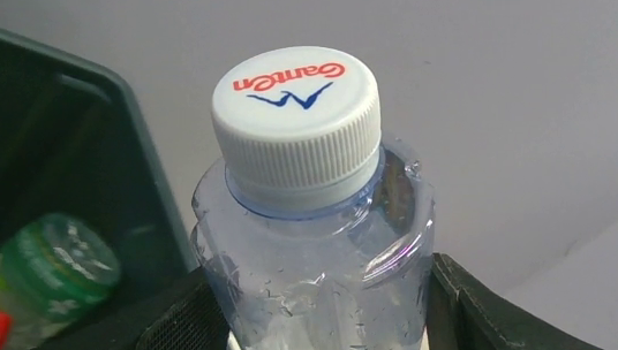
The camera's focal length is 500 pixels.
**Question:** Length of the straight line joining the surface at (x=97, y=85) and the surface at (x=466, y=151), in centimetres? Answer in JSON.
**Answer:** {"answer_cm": 44.6}

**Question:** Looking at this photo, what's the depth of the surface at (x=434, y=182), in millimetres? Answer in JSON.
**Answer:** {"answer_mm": 676}

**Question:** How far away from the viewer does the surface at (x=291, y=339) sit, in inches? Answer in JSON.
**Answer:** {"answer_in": 4.4}

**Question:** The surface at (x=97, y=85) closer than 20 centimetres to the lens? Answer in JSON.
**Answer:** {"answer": false}

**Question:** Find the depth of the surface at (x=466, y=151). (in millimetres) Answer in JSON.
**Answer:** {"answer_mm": 644}

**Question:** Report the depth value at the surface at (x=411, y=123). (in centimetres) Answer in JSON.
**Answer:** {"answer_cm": 58.6}

